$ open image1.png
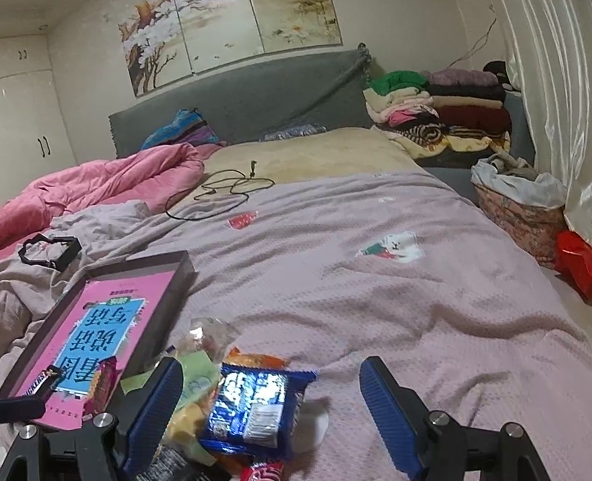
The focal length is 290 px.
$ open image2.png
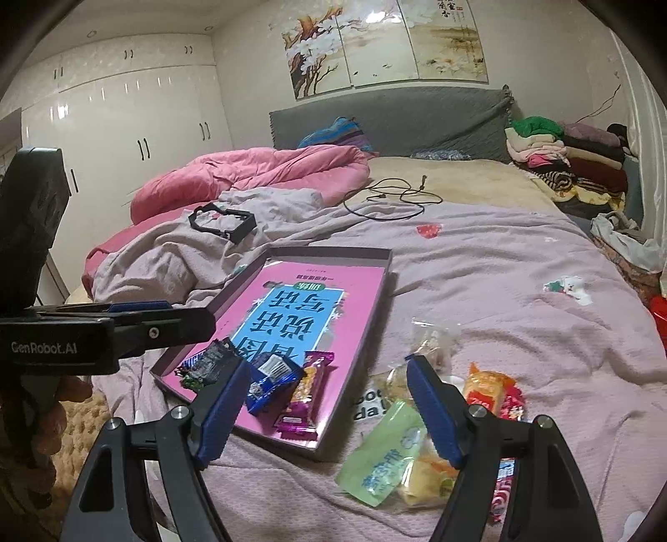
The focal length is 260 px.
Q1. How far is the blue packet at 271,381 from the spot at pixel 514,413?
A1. roughly 0.207m

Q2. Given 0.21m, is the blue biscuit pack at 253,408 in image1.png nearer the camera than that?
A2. Yes.

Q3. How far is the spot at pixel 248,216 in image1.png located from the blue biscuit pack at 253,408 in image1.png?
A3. They're about 0.437m apart.

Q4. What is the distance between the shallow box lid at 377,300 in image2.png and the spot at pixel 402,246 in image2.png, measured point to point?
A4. I get 0.174m.

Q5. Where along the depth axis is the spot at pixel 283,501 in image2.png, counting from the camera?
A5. It's 0.148m away.

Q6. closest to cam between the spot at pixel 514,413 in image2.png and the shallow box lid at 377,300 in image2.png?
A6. It's the spot at pixel 514,413 in image2.png.

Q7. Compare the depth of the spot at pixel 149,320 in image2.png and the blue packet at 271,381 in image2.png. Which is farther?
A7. The more distant is the blue packet at 271,381 in image2.png.

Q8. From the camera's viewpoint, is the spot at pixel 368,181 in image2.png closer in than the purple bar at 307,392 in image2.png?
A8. No.

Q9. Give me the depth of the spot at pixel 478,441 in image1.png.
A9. Its depth is about 0.057m.

